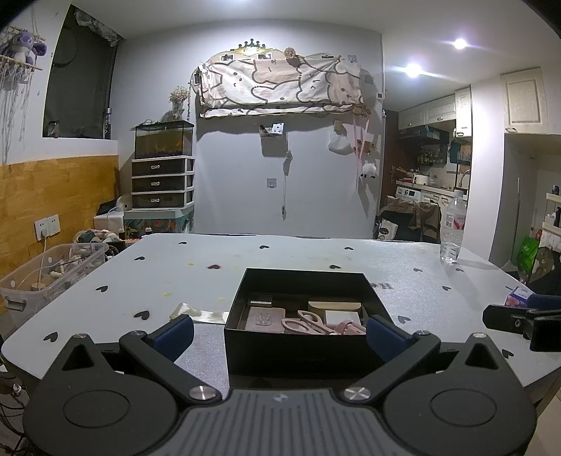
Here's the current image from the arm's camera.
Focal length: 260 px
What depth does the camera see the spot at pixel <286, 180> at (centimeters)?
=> 150.3 centimeters.
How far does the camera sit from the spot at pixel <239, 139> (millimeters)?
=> 1414 millimeters.
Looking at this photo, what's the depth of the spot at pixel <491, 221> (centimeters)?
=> 156.4 centimeters.
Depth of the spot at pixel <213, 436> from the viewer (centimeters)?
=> 4.3 centimeters.
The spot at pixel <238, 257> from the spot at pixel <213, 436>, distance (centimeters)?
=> 63.6 centimeters.
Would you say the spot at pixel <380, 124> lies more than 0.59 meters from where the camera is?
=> Yes.
